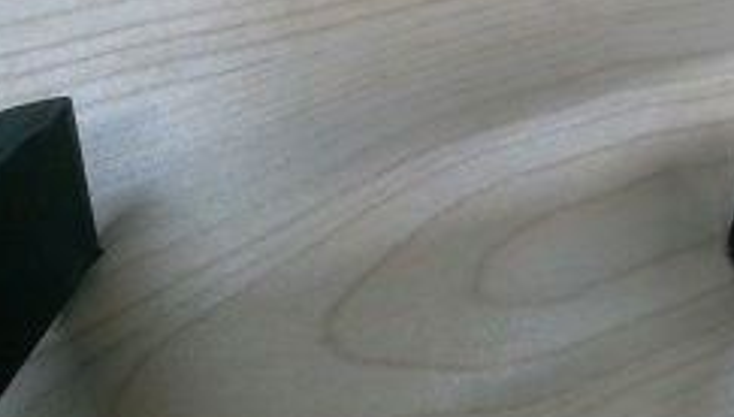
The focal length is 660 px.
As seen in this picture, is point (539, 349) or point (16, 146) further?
point (539, 349)

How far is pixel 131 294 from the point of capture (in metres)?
0.10

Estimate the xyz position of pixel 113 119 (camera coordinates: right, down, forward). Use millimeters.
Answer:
(-41, -14, 105)

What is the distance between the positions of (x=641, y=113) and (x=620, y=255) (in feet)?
0.08

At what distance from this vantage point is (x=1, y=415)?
0.303 ft

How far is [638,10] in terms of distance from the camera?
4.43 inches

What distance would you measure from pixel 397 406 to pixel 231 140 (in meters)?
0.05

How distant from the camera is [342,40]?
109 mm

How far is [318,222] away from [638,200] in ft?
0.17

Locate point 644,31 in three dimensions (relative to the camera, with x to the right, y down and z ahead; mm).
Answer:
(49, -31, 111)

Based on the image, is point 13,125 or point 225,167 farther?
point 225,167

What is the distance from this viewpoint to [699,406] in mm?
95

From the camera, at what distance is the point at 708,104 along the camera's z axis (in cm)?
10.8

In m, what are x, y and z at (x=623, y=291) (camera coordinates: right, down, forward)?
(0.038, 0.012, 0.099)

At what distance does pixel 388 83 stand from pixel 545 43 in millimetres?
28

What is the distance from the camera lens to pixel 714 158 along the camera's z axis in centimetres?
10.5

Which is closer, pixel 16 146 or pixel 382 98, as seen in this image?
pixel 16 146

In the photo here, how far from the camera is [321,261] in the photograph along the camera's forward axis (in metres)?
0.10

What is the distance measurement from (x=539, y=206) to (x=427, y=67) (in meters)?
0.03

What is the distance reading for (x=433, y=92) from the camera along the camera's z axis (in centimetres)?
10.7
